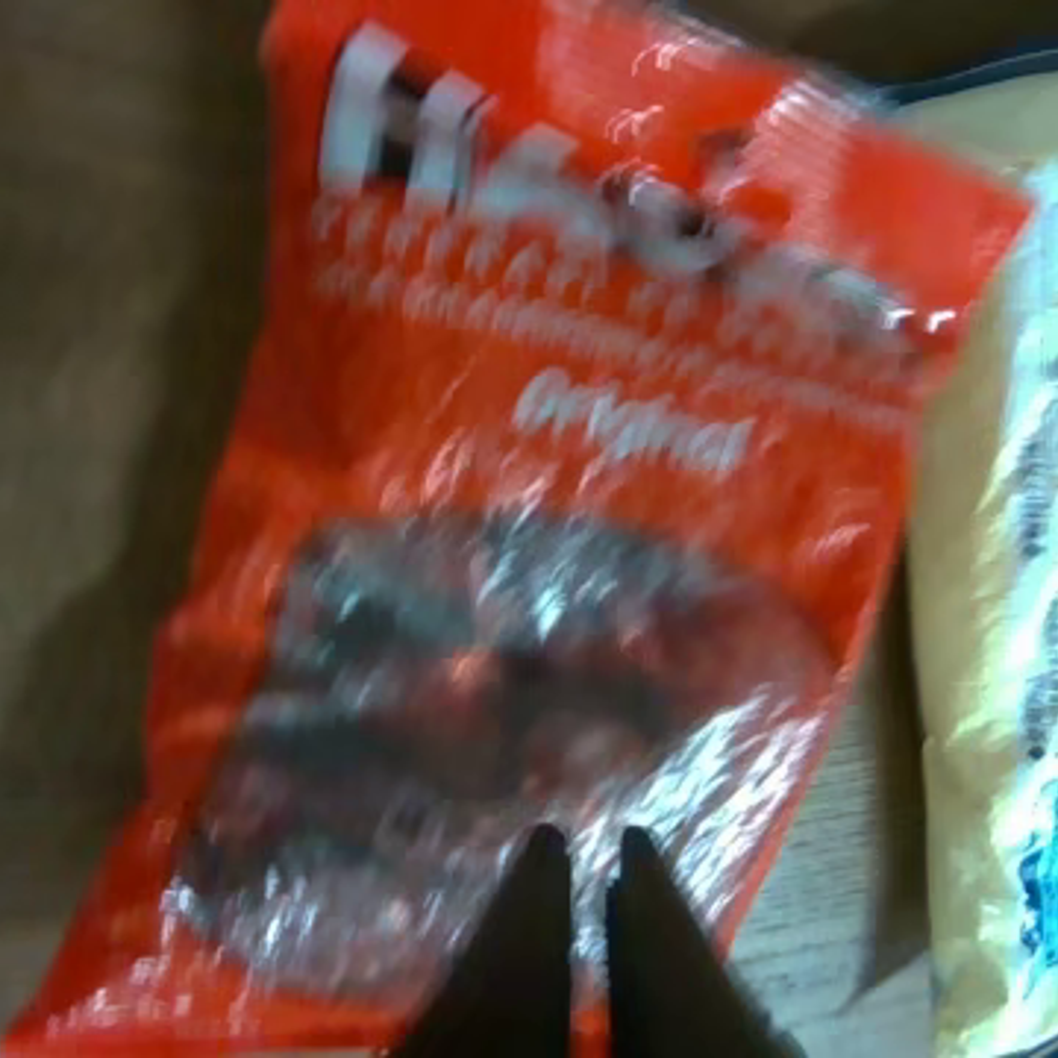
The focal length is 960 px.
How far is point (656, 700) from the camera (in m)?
0.131
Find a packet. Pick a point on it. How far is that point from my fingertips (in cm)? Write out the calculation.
Where the fingertips would meet: pixel (583, 875), depth ~ 9.5 cm
Packet: pixel (630, 274), depth ~ 12.0 cm
Ahead = object depth - fingertip depth = 12.0 - 9.5 = 2.5 cm
Right of the fingertips ~ 0.6 cm
Down from the fingertips ~ -6.6 cm
Total distance = sqrt(ahead**2 + right**2 + down**2) = sqrt(2.5**2 + 0.6**2 + (-6.6)**2) = 7.1 cm
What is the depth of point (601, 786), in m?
0.131
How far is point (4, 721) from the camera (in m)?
0.131
